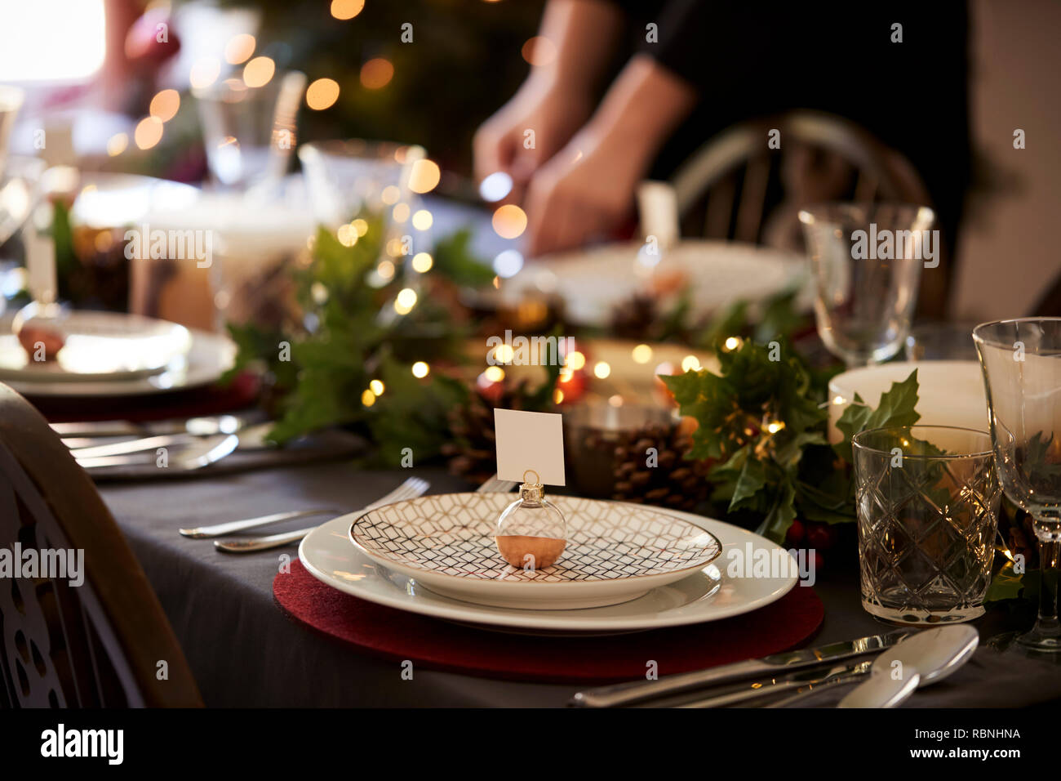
Which is more close to camera, the white dinner plate near (612,618) or the silver fork near (298,534)? Answer: the white dinner plate
Please compare the point at (787,479) and the red round placemat near (540,649) and say which is nearer to the camera. Answer: the red round placemat near (540,649)
What's the distance to the silver knife near (736,671) from the camera position in inches? Answer: 34 inches
depth of the point at (453,667)
I need it in inches. Answer: 35 inches
is the camera less than 26 inches away from the point at (543,448) Answer: no
What distance separates the point at (212,486) from the camera in inches? Answer: 48 inches
distance from the silver fork near (298,534) to the red round placemat near (540,649) in inches? Answer: 9 inches
